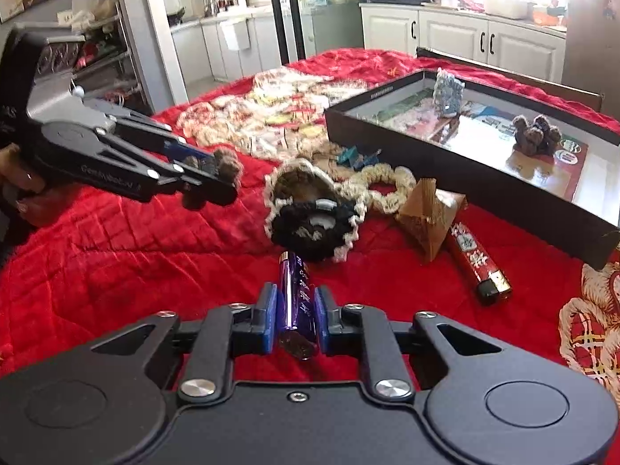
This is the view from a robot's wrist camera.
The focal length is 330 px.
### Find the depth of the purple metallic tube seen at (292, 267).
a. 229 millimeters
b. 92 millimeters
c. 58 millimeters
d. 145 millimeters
d.

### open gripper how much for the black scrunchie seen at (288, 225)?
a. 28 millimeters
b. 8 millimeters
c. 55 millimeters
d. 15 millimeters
c.

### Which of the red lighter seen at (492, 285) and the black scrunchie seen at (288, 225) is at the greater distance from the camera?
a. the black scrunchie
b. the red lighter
a.

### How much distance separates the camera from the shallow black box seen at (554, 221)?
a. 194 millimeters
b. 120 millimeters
a.

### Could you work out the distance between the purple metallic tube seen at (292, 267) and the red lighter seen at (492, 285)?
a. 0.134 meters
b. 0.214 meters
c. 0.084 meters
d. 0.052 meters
a.

